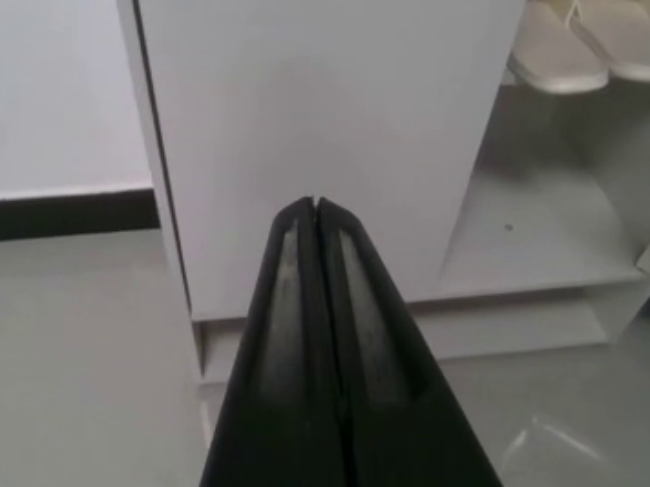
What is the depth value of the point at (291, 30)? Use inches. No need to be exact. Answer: ~14 inches
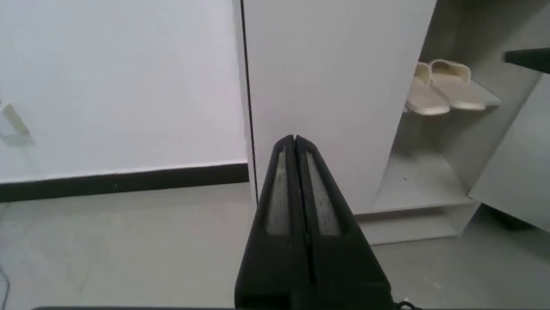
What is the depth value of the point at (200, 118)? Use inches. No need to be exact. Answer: ~26 inches
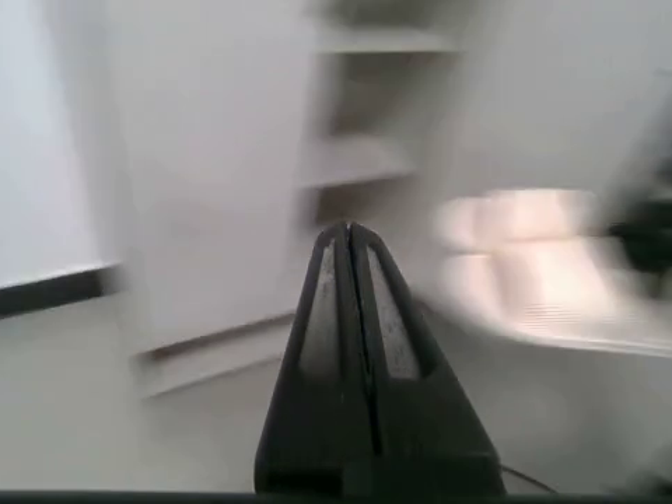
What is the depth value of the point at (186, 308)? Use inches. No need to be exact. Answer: ~23 inches
